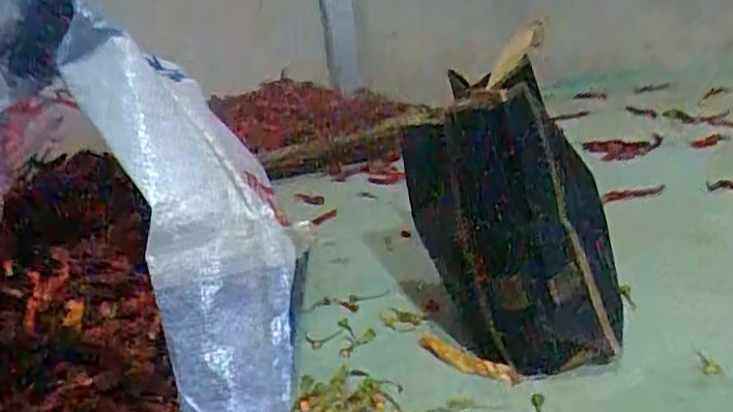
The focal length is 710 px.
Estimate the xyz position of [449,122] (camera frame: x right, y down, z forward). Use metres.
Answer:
(0.078, -0.078, 0.657)

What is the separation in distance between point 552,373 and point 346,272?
0.352 m

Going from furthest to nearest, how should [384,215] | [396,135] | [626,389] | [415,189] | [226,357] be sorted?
[396,135] → [384,215] → [415,189] → [626,389] → [226,357]

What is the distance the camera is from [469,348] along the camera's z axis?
2.244 feet

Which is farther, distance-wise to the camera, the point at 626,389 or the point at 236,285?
the point at 626,389

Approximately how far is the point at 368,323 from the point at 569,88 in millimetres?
1032

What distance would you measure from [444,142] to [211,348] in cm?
35.6

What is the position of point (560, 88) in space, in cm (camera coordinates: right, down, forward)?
(42.7, -25.9, 155.4)

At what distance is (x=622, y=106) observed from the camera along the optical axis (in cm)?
168.9

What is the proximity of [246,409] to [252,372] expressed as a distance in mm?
18

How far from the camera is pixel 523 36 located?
0.671 m

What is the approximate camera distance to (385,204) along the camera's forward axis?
1061 mm

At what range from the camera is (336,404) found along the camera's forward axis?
62.0 centimetres

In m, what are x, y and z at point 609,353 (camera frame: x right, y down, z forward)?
(0.215, 0.131, 0.625)

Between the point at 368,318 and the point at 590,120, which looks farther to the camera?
the point at 590,120

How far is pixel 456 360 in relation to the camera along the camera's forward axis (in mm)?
651

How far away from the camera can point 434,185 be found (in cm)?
69.0

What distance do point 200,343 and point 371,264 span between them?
1.885ft

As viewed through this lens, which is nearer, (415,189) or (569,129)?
(415,189)

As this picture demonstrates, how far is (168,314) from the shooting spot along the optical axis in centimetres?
34.8

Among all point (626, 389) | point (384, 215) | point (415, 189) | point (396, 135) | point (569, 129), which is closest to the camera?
point (626, 389)

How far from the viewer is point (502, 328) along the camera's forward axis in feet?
2.157

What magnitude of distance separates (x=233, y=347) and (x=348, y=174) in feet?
3.207
